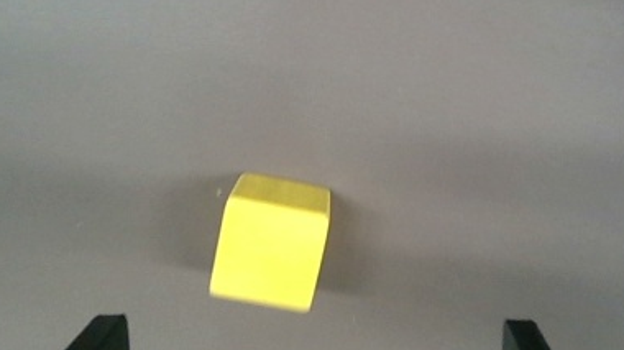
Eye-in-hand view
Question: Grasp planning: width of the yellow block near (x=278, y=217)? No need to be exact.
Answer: 5 cm

